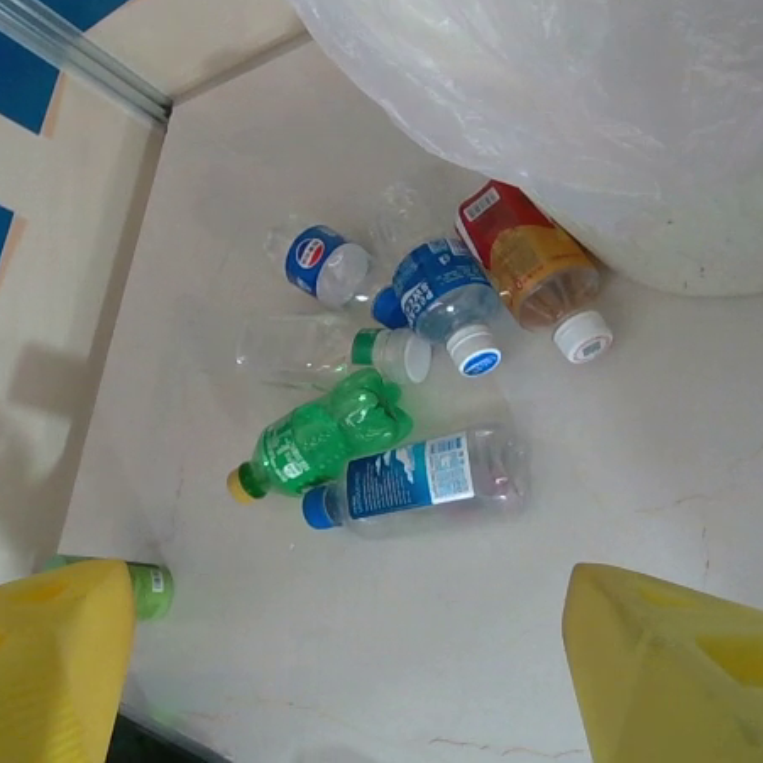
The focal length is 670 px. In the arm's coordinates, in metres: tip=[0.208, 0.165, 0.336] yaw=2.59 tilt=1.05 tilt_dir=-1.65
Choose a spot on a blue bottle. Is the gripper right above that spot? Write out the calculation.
Blue bottle: pixel (437, 290)
Where the gripper would land: (753, 636)
Offset right in the picture ≈ -0.130 m
Offset up in the picture ≈ 0.211 m
Picture right, in the arm's axes = (cos(yaw), sin(yaw)) = (cos(2.59), sin(2.59)) = (-0.852, 0.524)
Picture up, in the arm's axes = (-sin(yaw), cos(yaw)) = (-0.524, -0.852)
Move = offset right × picture right + offset up × picture up = -0.130 × (-0.852, 0.524) + 0.211 × (-0.524, -0.852) = (0.000, -0.248) m
New position = tip + move = (0.208, 0.165) + (0.000, -0.248) = (0.208, -0.083) m
Length of the move = √(0.000² + (-0.248)²) = 0.248 m
Lined up (within 0.02 m)? 0.248 ≥ 0.02, so no
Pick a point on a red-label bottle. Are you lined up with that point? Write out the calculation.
Red-label bottle: pixel (530, 273)
Where the gripper would land: (753, 636)
Offset right in the picture ≈ -0.068 m
Offset up in the picture ≈ 0.204 m
Picture right, in the arm's axes = (cos(yaw), sin(yaw)) = (cos(2.59), sin(2.59)) = (-0.852, 0.524)
Picture up, in the arm's axes = (-sin(yaw), cos(yaw)) = (-0.524, -0.852)
Move = offset right × picture right + offset up × picture up = -0.068 × (-0.852, 0.524) + 0.204 × (-0.524, -0.852) = (-0.049, -0.209) m
New position = tip + move = (0.208, 0.165) + (-0.049, -0.209) = (0.159, -0.044) m
Length of the move = √((-0.049)² + (-0.209)²) = 0.215 m
Lined up (within 0.02 m)? 0.215 ≥ 0.02, so no
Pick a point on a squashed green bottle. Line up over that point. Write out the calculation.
Squashed green bottle: pixel (318, 433)
Where the gripper would land: (753, 636)
Offset right in the picture ≈ -0.237 m
Offset up in the picture ≈ 0.135 m
Picture right, in the arm's axes = (cos(yaw), sin(yaw)) = (cos(2.59), sin(2.59)) = (-0.852, 0.524)
Picture up, in the arm's axes = (-sin(yaw), cos(yaw)) = (-0.524, -0.852)
Move = offset right × picture right + offset up × picture up = -0.237 × (-0.852, 0.524) + 0.135 × (-0.524, -0.852) = (0.131, -0.239) m
New position = tip + move = (0.208, 0.165) + (0.131, -0.239) = (0.339, -0.074) m
Length of the move = √(0.131² + (-0.239)²) = 0.273 m
Lined up before the move (within 0.02 m)? 0.273 ≥ 0.02, so no
